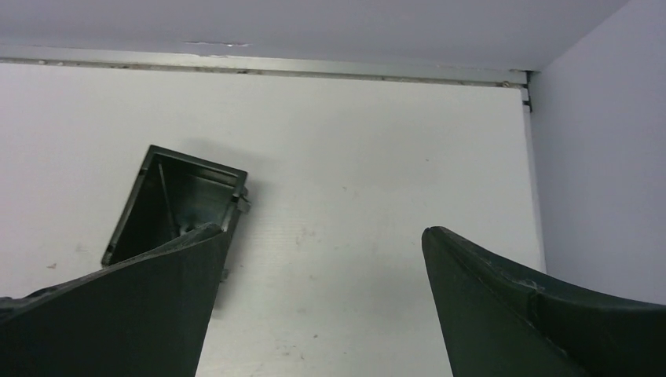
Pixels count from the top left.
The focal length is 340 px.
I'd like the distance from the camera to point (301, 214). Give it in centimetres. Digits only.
46.6

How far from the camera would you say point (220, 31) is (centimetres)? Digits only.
46.7

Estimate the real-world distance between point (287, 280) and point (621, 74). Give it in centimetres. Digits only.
48.3

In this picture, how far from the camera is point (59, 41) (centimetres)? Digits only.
49.2

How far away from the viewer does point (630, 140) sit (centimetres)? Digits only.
39.2

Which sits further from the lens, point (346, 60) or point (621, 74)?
point (346, 60)

